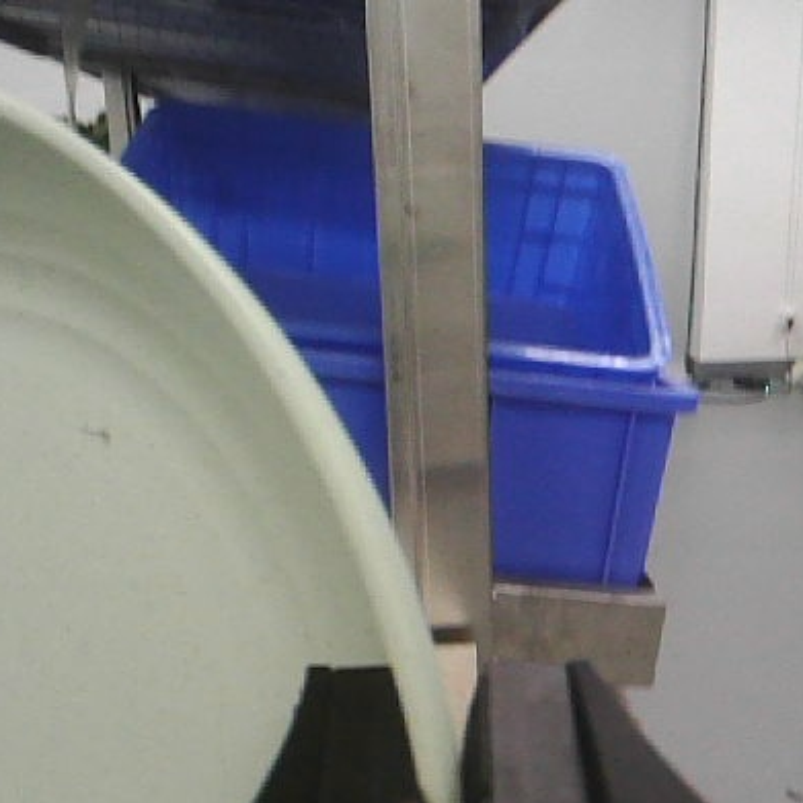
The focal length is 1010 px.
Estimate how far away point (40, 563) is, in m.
0.152
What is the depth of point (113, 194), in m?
0.124
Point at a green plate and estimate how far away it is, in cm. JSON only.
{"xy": [42, 578], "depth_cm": 15.3}
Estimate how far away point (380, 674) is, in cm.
10.7
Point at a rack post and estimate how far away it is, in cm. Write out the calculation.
Position in the image: (432, 309)
Endpoints: (384, 331), (484, 327)
Apparent span = sqrt((484 - 384)^2 + (331 - 327)^2) = 100 px
True span: about 6.1 cm
Distance from the camera = focal length * true span / apparent span = 1010 * 6.1 / 100 = 61.6 cm
